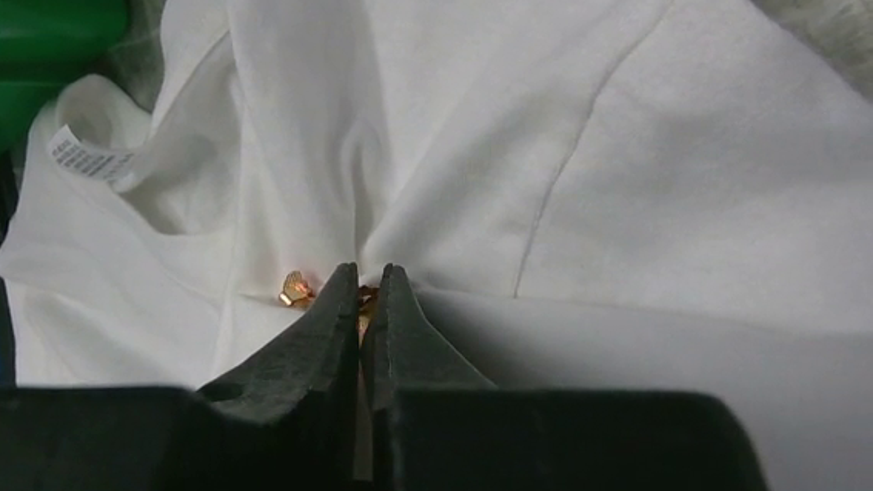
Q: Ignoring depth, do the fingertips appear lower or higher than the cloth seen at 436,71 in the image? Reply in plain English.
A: In the image, the fingertips appear lower than the cloth seen at 436,71.
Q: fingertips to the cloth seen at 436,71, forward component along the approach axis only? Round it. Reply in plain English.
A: In the gripper's forward direction, the gap from the tips to the cloth seen at 436,71 measures 0.03 m.
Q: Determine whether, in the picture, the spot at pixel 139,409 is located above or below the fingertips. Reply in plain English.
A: The spot at pixel 139,409 appears below the fingertips in the picture.
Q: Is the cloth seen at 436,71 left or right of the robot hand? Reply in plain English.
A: In the photo, the cloth seen at 436,71 is found to the right of the gripper.
